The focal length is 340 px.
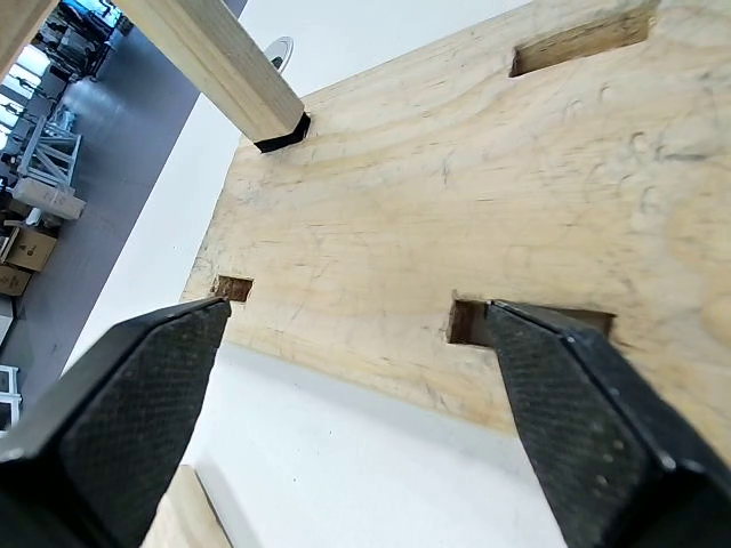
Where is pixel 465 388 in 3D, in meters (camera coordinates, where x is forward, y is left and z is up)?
(0.103, -0.030, -0.029)

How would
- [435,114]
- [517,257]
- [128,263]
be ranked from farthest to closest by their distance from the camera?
[128,263] > [435,114] > [517,257]

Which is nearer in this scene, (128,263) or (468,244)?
(468,244)

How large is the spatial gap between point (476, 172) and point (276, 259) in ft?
0.33

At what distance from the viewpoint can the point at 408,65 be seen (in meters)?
0.16

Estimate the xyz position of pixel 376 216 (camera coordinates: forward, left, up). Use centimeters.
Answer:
(14.3, -0.5, 3.1)

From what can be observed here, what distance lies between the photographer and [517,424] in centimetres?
8.0

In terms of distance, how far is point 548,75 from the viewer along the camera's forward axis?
0.388 ft

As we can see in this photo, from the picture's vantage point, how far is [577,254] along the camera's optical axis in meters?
0.10

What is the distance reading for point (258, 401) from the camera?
0.19m

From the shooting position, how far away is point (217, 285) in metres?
0.20

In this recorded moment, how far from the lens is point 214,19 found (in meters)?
0.15

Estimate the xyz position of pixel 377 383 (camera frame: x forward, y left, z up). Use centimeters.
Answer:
(11.9, -0.4, -3.2)

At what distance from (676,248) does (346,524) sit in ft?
0.47

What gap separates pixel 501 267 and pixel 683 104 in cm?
6.4

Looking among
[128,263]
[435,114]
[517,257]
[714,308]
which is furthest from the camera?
[128,263]

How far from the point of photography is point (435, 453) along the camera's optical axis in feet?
0.41

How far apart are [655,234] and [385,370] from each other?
3.35 inches

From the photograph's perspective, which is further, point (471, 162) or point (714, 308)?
point (471, 162)

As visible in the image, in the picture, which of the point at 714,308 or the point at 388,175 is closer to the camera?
the point at 714,308

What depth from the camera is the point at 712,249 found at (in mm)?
83

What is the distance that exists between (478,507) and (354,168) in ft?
0.46

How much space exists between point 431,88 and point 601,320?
11.4 cm
